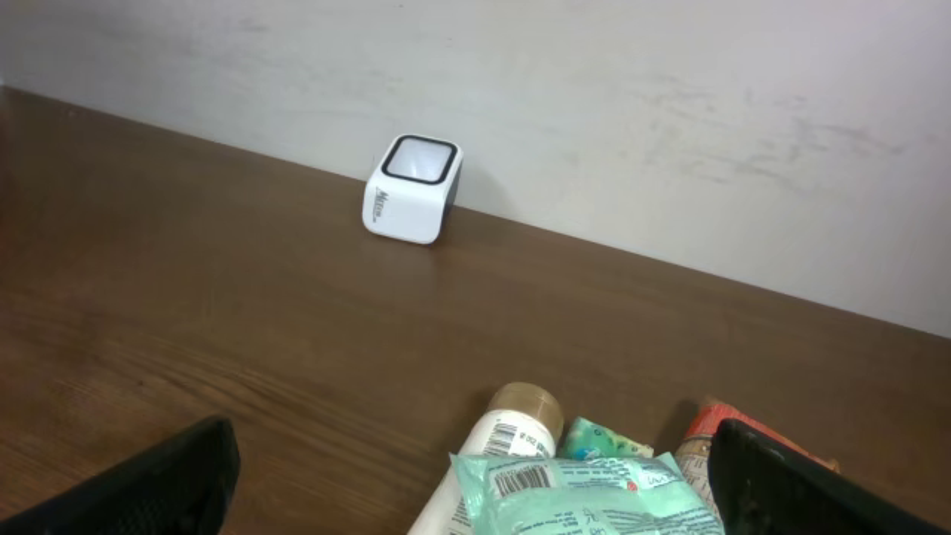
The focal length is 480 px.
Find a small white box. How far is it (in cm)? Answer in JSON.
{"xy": [413, 179], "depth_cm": 54.0}
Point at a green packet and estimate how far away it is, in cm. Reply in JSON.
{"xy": [529, 495], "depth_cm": 20.3}
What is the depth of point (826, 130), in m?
0.500
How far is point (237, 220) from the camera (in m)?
0.534
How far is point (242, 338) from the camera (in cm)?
36.9
